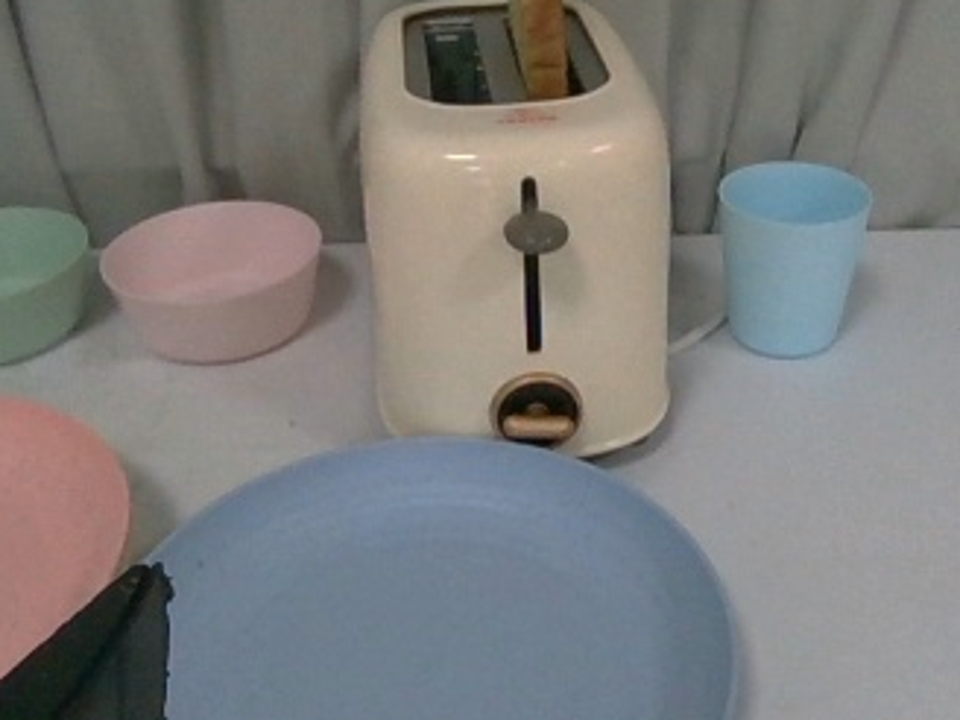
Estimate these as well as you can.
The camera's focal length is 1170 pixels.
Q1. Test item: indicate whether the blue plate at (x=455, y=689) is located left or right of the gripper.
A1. left

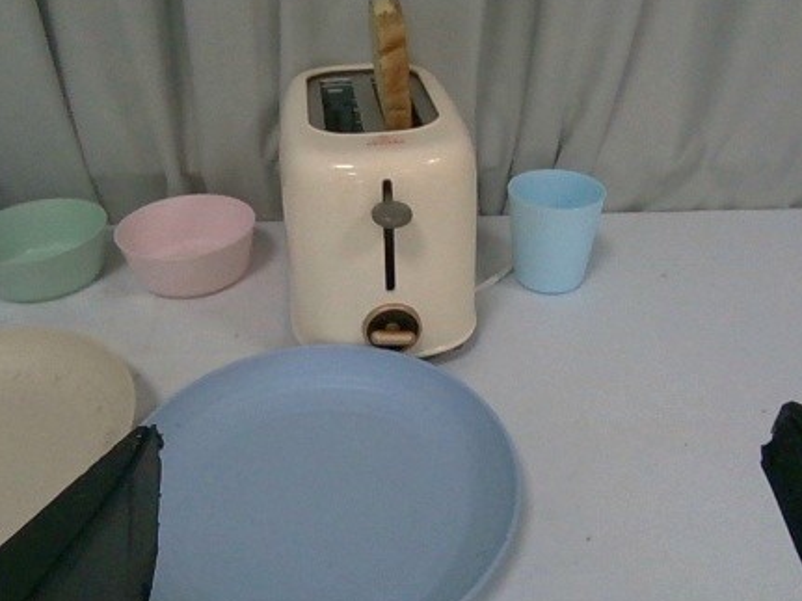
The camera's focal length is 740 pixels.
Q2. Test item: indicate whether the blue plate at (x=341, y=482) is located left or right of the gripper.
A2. left

